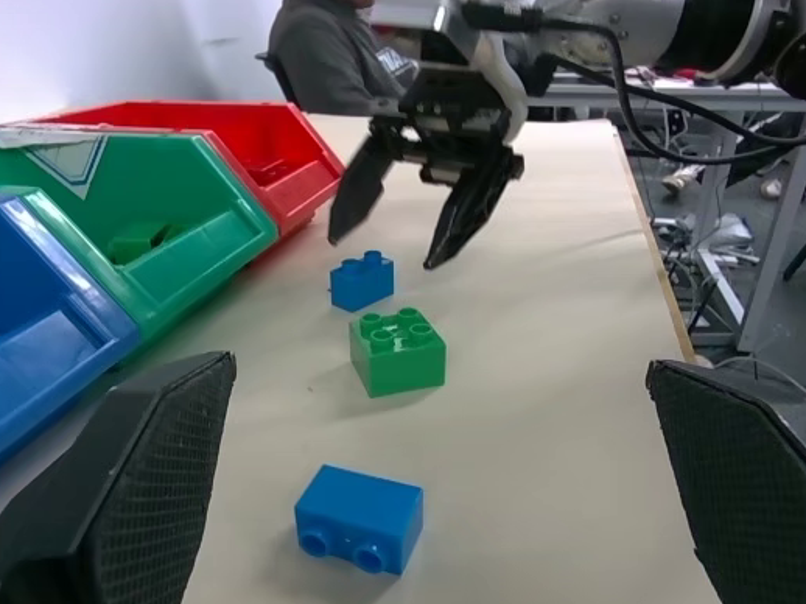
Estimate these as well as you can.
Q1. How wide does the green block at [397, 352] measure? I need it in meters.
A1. 0.039

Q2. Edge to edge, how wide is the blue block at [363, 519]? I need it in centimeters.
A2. 2.4

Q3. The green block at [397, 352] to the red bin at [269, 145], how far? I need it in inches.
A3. 10.2

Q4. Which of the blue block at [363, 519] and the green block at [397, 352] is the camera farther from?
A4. green block

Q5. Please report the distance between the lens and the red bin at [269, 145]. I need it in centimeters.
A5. 43.4

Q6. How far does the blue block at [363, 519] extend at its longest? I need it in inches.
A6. 1.4

